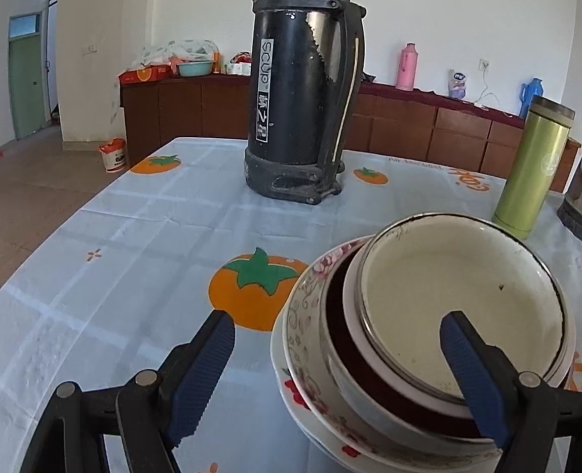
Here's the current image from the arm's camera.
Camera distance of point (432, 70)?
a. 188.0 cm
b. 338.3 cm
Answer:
a.
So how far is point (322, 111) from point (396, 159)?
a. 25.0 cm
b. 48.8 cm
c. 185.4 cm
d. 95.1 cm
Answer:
a.
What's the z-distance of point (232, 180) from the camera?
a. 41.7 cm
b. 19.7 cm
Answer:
a.
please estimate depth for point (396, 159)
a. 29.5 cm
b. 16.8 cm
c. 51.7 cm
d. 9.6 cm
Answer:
c.
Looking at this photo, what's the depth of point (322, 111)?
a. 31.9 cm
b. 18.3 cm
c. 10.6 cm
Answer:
a.
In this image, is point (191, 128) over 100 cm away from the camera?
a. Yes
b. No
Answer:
a.
